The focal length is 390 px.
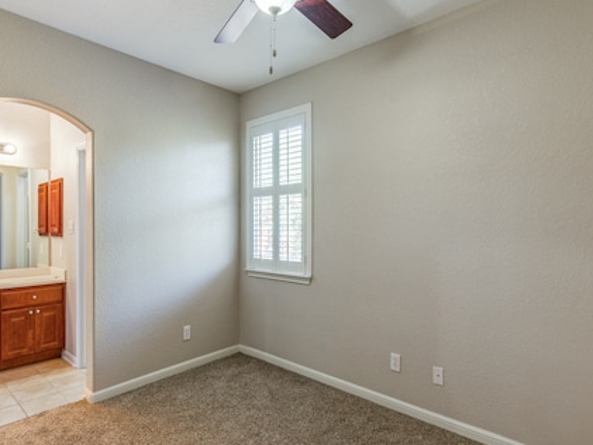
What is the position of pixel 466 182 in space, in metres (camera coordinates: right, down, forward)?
(1.06, -0.25, 2.56)

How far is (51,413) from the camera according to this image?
2650 millimetres

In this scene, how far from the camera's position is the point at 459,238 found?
2586mm

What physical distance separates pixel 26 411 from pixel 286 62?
10.9ft

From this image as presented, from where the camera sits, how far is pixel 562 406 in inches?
88.0

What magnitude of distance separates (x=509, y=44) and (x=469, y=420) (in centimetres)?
230

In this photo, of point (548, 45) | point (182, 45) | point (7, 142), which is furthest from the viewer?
point (7, 142)

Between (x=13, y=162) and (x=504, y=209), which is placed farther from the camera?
(x=13, y=162)

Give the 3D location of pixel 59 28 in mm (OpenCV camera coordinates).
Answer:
(-1644, -1340, 2619)

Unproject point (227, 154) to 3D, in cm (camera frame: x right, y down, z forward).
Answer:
(-70, -68, 387)

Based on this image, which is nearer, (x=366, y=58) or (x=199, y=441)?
(x=199, y=441)

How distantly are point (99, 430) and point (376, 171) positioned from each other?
2.61 metres

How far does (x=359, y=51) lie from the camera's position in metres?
3.07

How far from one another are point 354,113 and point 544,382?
213 centimetres

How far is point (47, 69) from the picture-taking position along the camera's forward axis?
2.57m

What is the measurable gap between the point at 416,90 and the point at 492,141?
24.7 inches

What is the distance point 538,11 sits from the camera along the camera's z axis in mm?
2309

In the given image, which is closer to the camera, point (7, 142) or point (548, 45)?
point (548, 45)

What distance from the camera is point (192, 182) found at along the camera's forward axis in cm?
354

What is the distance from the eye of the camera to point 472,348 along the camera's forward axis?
253cm

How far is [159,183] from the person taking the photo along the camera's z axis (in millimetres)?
3275

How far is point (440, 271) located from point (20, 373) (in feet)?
12.0

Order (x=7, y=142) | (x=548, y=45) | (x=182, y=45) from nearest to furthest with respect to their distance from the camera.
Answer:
(x=548, y=45) < (x=182, y=45) < (x=7, y=142)
